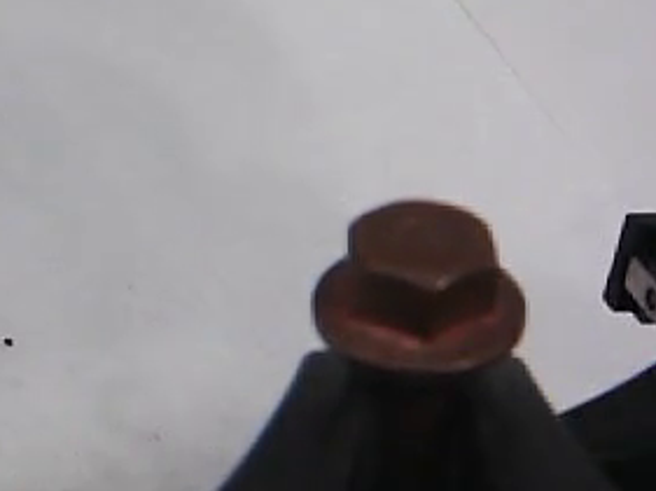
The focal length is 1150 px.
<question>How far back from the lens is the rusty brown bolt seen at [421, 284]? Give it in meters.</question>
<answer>0.097</answer>
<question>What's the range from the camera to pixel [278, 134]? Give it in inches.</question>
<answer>23.8</answer>
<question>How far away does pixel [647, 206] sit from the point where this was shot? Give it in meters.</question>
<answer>0.769</answer>
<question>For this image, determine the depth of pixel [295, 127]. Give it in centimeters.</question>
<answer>61.5</answer>
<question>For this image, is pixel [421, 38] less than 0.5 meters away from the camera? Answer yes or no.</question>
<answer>No.</answer>
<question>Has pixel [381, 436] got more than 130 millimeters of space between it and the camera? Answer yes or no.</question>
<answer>No.</answer>
